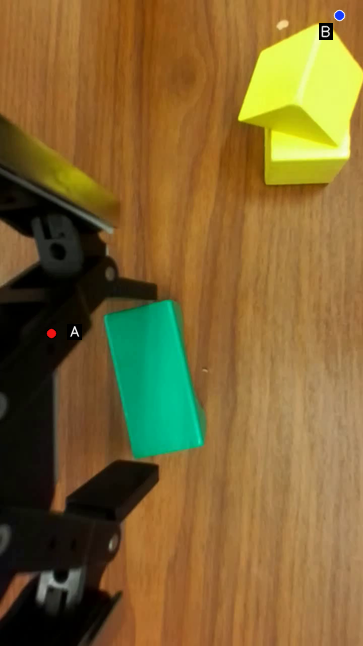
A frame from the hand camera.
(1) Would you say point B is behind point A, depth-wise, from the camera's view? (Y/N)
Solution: Y
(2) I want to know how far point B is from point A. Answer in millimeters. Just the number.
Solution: 203
